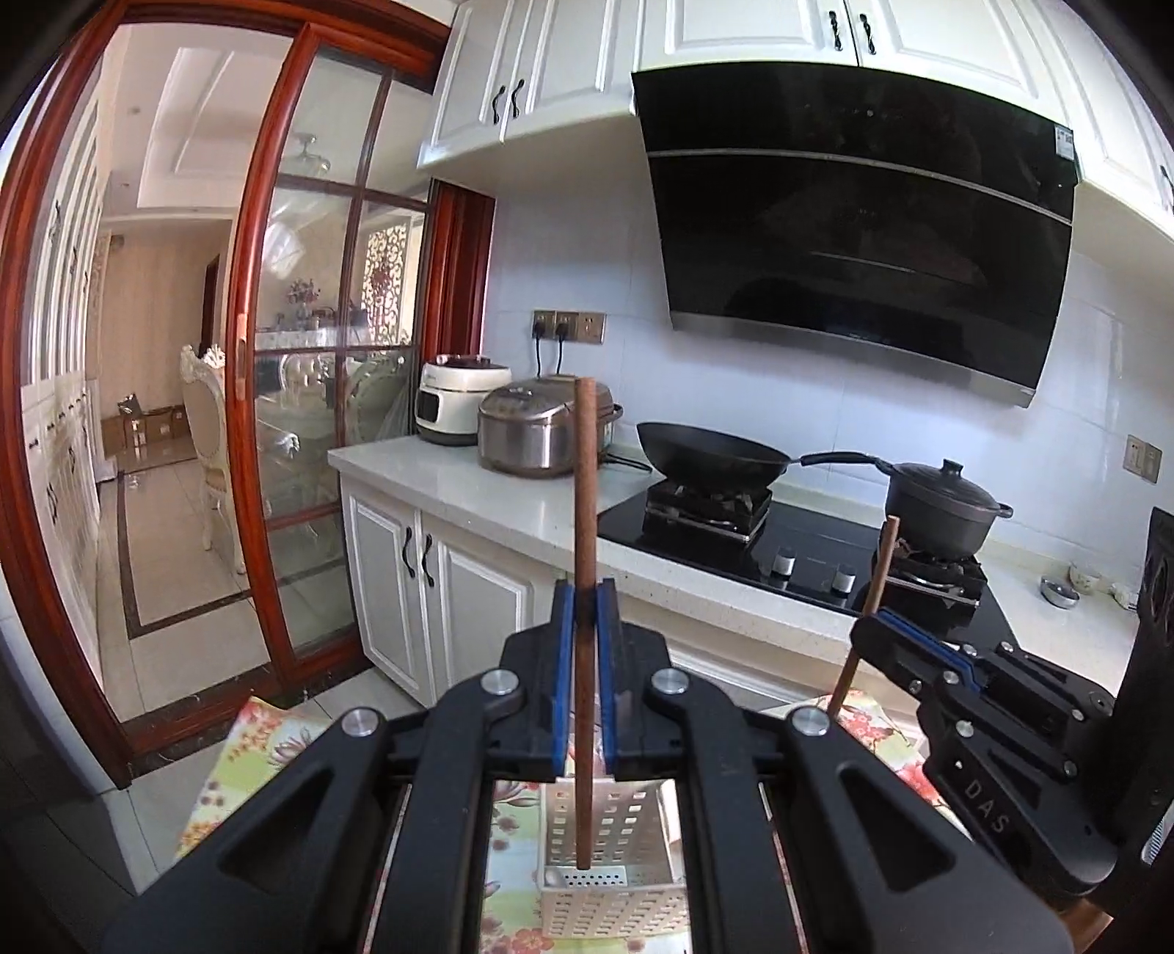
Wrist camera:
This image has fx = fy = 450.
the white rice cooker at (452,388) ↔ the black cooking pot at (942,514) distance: 116.5 centimetres
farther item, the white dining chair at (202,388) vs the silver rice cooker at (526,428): The white dining chair
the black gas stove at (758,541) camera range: 77.6 centimetres
